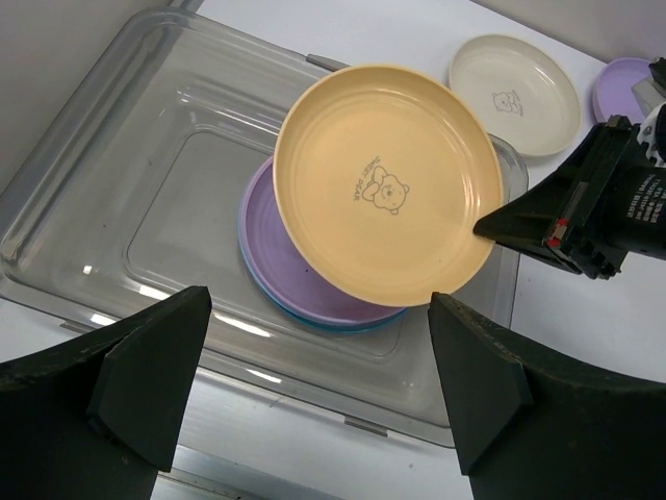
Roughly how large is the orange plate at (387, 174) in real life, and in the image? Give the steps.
Physical size: about 18.9 cm
Edge pixels: (360, 298), (412, 72)
Apparent size = sqrt((412 - 360)^2 + (298 - 72)^2) = 232 px
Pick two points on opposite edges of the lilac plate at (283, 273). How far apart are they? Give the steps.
Physical size: about 16.2 cm
Edge pixels: (243, 196), (357, 326)
Apparent size = sqrt((357 - 243)^2 + (326 - 196)^2) = 173 px
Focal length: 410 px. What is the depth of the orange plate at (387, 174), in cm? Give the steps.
Depth = focal length * physical size / apparent size = 410 * 18.9 / 232 = 33.4 cm
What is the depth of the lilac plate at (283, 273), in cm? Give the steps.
Depth = focal length * physical size / apparent size = 410 * 16.2 / 173 = 38.4 cm
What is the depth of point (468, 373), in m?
0.105
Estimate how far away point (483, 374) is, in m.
0.095
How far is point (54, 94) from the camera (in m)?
0.414
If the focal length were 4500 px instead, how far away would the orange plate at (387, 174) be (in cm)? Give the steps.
Depth = focal length * physical size / apparent size = 4500 * 18.9 / 232 = 366.6 cm
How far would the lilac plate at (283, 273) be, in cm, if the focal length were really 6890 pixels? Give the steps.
Depth = focal length * physical size / apparent size = 6890 * 16.2 / 173 = 645.2 cm
